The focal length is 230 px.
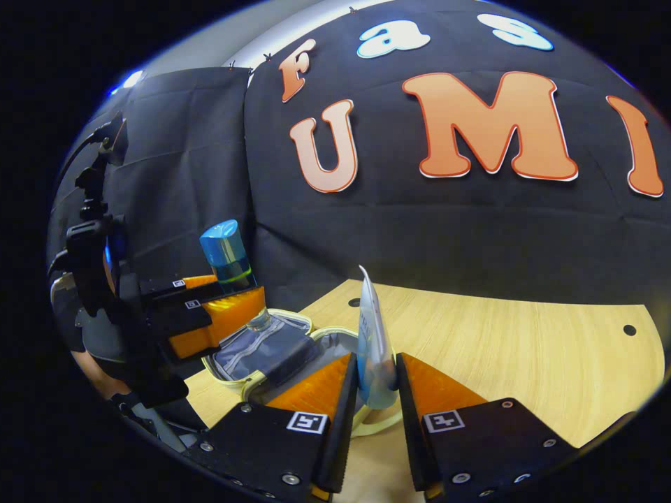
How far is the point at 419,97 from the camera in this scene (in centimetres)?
37.3

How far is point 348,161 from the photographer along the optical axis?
0.589m

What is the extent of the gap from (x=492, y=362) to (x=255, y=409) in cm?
46.0

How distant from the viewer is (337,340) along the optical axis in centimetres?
46.4

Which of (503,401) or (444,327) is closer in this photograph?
(503,401)

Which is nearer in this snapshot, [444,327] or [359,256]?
[444,327]

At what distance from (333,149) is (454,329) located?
0.650 m

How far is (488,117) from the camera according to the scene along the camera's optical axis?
0.971 feet

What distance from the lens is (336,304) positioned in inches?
27.74

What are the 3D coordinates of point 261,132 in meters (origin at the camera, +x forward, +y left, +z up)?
(0.787, 0.336, 0.565)

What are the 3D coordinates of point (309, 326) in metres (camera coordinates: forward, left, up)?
(0.493, 0.064, -0.196)

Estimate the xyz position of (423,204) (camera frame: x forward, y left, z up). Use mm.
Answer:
(507, -212, 134)

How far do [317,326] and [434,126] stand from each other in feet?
2.160

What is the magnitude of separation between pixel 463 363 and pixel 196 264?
924mm

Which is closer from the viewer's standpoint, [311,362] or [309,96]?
[311,362]

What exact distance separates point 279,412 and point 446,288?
0.623m

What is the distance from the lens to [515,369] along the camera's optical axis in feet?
0.877

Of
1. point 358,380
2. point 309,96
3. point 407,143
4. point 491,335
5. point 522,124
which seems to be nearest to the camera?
point 358,380

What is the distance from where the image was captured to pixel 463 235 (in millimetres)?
475

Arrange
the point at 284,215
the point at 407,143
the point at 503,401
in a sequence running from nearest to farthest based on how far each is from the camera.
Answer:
the point at 503,401
the point at 407,143
the point at 284,215

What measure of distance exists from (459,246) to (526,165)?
289 mm

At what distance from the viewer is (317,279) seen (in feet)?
2.998

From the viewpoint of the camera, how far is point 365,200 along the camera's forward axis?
612 millimetres
